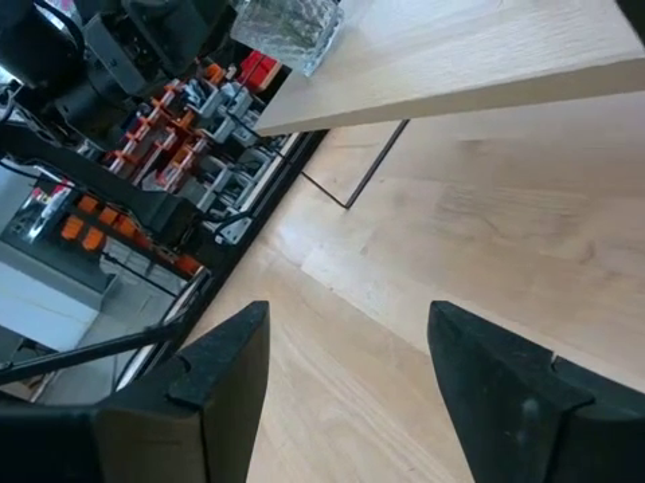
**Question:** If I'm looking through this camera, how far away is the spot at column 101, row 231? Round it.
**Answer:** Maybe 232 centimetres.

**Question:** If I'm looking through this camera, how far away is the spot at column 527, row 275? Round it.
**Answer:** Maybe 28 centimetres.

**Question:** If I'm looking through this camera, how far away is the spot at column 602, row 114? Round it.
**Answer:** Maybe 31 centimetres.

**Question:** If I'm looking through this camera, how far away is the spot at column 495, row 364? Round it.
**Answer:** Maybe 7 centimetres.

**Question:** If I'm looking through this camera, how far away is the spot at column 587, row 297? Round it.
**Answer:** Maybe 25 centimetres.

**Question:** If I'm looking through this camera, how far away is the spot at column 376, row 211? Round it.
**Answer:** Maybe 48 centimetres.

